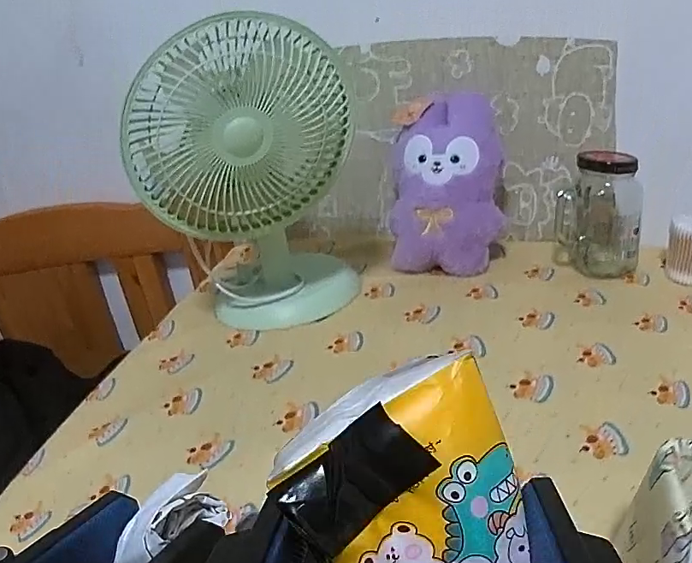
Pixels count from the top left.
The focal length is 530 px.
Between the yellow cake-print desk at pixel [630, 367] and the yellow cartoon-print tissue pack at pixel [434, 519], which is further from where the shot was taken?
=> the yellow cake-print desk
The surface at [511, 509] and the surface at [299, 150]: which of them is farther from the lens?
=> the surface at [299, 150]
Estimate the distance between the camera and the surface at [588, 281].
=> 557 millimetres
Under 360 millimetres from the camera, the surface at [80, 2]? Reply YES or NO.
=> NO
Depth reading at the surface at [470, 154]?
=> 592 millimetres
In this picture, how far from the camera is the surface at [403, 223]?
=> 626 millimetres
